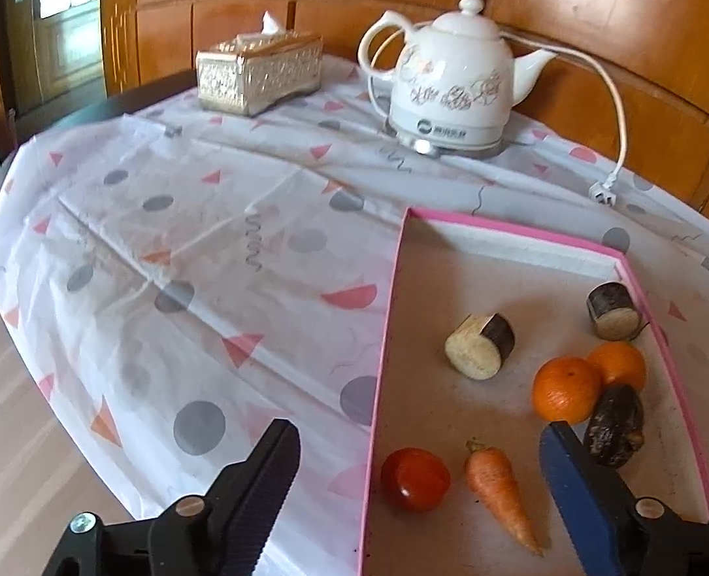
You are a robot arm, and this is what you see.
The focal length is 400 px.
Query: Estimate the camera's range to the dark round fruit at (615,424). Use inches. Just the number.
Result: 6.1
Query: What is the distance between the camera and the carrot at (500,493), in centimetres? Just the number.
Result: 15.2
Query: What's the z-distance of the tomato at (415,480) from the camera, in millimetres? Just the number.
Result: 152
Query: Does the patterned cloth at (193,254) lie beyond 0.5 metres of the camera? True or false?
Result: False.
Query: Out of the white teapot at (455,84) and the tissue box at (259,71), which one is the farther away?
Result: tissue box
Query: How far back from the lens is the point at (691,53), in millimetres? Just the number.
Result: 297
